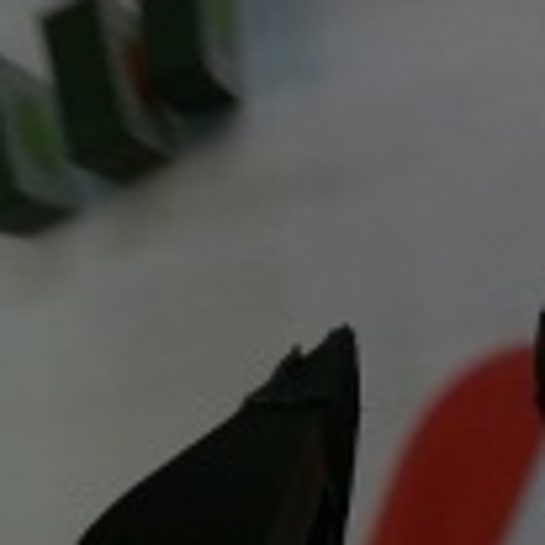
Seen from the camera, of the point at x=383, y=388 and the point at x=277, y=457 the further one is the point at x=383, y=388.
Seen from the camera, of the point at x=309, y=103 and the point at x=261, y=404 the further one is the point at x=309, y=103.
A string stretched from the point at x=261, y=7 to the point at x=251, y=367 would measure 3.5 inches.
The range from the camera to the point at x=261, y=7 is 10.9 inches.
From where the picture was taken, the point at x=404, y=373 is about 10.3 inches away.
